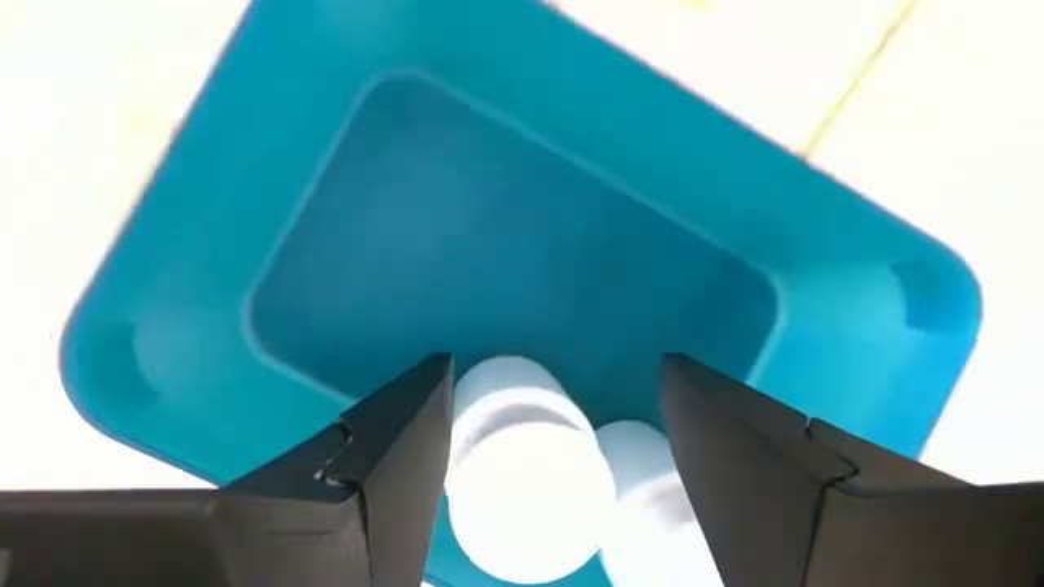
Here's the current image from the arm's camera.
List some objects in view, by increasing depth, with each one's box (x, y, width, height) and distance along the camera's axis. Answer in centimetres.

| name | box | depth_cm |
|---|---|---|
| white cylindrical bottle | [445, 355, 170, 229] | 11.1 |
| white cylindrical bottle | [597, 421, 126, 166] | 12.9 |
| blue plastic bin | [62, 0, 918, 483] | 17.5 |

